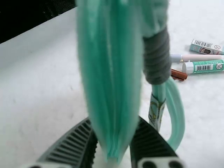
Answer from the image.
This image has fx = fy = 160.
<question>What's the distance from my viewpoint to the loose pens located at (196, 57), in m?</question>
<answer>Maybe 0.280 m.</answer>
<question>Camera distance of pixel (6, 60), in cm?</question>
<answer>About 35.6 cm from the camera.</answer>
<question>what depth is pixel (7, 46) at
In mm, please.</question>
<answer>Pixel (7, 46) sits about 381 mm away.</answer>
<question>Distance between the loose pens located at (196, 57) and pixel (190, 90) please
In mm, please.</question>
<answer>Straight line: 64 mm.</answer>
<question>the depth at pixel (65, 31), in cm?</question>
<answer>Looks like 38.3 cm.</answer>
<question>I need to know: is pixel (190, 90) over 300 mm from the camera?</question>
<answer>No.</answer>
